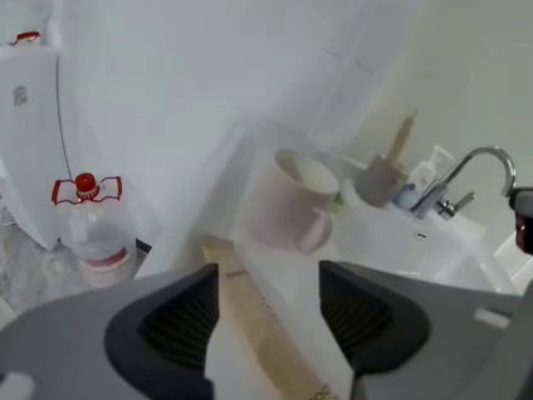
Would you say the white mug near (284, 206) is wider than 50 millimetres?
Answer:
Yep
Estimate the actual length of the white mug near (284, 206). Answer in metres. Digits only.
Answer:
0.110
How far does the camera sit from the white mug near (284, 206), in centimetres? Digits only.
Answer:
18.4
